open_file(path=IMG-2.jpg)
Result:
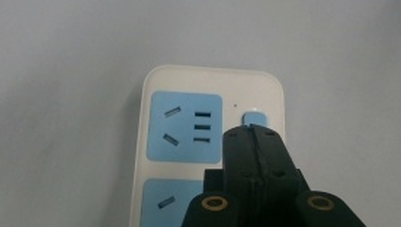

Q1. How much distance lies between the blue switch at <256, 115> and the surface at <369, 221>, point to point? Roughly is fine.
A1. 4 inches

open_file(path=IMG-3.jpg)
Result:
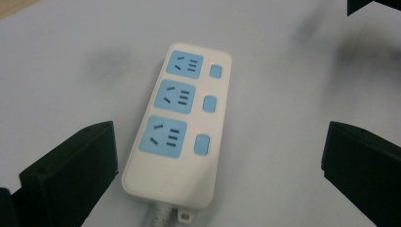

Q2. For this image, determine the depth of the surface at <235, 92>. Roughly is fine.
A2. 10 inches

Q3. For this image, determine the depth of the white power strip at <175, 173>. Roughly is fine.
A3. 7 inches

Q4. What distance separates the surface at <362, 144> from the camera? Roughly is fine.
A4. 3 inches

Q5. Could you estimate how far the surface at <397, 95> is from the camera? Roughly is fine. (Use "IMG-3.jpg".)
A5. 11 inches

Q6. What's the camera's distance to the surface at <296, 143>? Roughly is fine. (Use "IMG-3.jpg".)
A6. 9 inches

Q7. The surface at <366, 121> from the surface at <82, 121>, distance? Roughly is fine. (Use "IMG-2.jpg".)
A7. 7 inches

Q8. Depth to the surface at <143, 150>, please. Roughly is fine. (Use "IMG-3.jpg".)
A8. 7 inches

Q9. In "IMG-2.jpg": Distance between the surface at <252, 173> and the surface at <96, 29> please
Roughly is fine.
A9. 6 inches

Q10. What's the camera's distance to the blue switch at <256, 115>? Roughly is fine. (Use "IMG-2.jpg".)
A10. 6 inches

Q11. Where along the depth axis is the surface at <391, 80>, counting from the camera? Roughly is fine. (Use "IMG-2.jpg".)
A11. 8 inches

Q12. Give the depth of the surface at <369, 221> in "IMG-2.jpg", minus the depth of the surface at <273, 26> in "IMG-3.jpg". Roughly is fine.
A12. -6 inches

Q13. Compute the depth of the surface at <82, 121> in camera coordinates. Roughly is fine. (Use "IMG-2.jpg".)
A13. 7 inches

